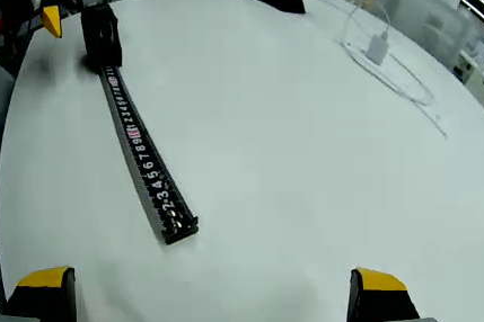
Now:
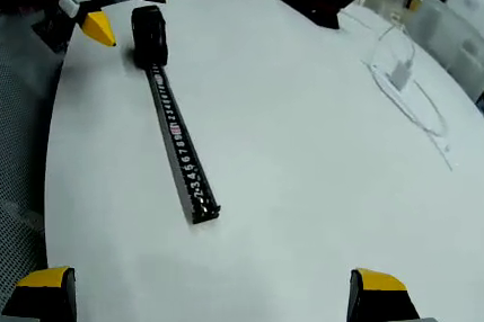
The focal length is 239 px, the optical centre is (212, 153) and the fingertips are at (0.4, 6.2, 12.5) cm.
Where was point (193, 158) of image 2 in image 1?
[157, 163]
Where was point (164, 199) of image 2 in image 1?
[127, 214]
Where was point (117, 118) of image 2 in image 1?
[70, 128]
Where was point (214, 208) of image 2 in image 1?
[191, 222]
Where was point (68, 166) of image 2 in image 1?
[19, 186]
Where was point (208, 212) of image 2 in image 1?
[182, 227]
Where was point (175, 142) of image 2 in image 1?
[134, 147]
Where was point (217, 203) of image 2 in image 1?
[193, 214]
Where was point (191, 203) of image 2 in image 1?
[159, 218]
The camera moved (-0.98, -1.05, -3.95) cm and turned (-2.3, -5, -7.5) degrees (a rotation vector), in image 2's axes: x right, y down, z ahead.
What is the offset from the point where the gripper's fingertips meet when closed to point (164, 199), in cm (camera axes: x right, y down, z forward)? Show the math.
In image 1: (127, 214)
Lens distortion: too large to triangulate
Depth by eye ≈ 21.1 cm
Right of the camera ≈ -4.4 cm
Down from the camera ≈ 4.2 cm
Offset = (right, down, depth) - fingertips = (-4.4, 4.2, 21.1) - (0.4, 6.2, 12.5) = (-4.8, -2.0, 8.6) cm
Between the fingers? no
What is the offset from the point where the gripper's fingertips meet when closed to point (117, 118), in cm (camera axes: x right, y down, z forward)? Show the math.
In image 1: (70, 128)
Lens distortion: too large to triangulate
Depth by eye ≈ 26.4 cm
Right of the camera ≈ -11.1 cm
Down from the camera ≈ -4.1 cm
Offset = (right, down, depth) - fingertips = (-11.1, -4.1, 26.4) - (0.4, 6.2, 12.5) = (-11.5, -10.3, 13.9) cm
Between the fingers? no
